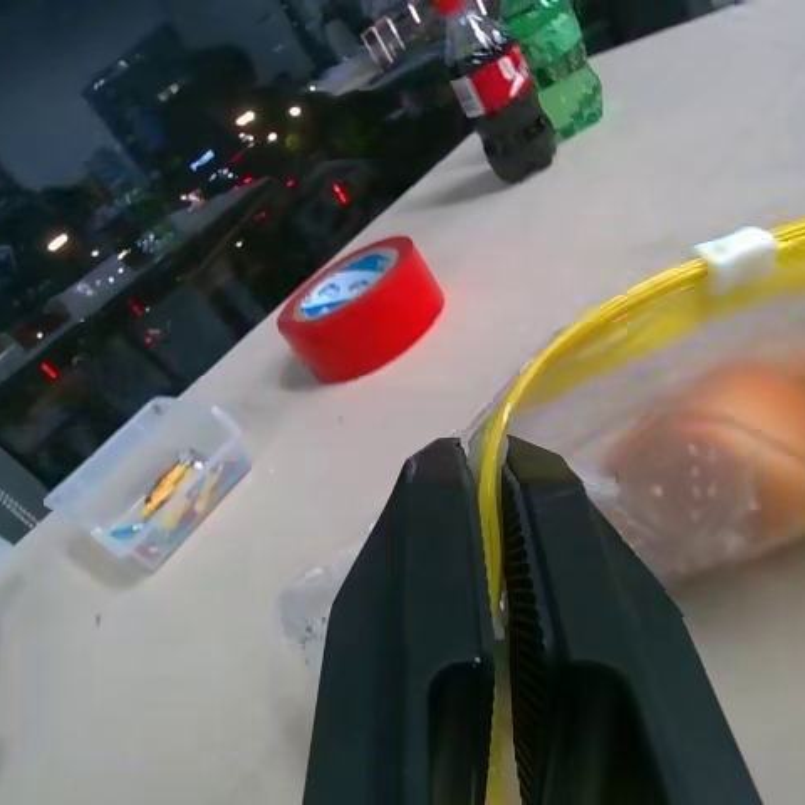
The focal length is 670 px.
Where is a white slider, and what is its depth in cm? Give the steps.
Position in the image: (737, 255)
Endpoints: (708, 271), (775, 244)
Span in pixels = sqrt((775 - 708)^2 + (271 - 244)^2) = 72 px
True span: about 1.3 cm
Distance from the camera = focal length * true span / span in pixels = 670 * 1.3 / 72 = 12.1 cm
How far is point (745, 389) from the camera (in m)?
0.149
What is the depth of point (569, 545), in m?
0.070
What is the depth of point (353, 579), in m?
0.071
